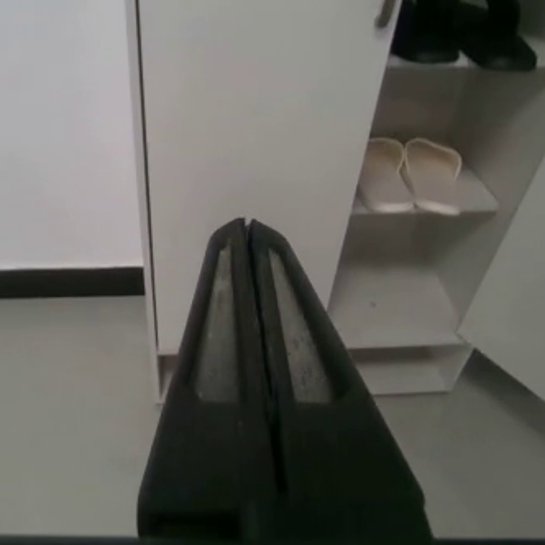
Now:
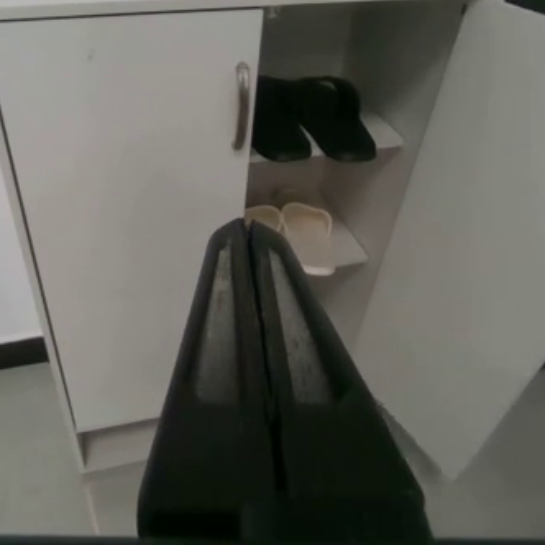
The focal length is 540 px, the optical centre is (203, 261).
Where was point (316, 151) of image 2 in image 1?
[462, 60]
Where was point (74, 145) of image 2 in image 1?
out of view
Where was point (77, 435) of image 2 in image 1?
[158, 363]
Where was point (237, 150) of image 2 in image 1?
[379, 29]
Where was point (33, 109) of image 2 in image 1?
out of view
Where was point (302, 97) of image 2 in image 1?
[450, 11]
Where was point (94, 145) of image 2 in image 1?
out of view
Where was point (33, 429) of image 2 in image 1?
[114, 355]
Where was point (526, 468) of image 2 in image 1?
out of view
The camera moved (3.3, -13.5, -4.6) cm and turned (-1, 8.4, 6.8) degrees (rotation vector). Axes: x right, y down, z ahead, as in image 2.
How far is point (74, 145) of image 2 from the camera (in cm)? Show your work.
In image 1: out of view, so can't triangulate
Depth by eye ≈ 52.6 cm
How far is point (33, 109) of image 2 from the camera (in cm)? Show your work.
In image 1: out of view, so can't triangulate
Depth by eye ≈ 48.9 cm
